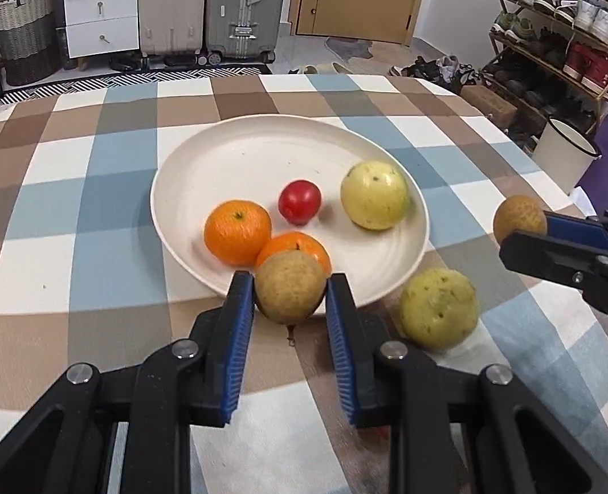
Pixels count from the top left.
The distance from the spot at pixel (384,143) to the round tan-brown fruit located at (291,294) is 280mm.
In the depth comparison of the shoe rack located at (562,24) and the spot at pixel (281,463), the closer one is the spot at pixel (281,463).
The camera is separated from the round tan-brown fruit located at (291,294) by 115mm.
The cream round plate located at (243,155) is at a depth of 292mm.
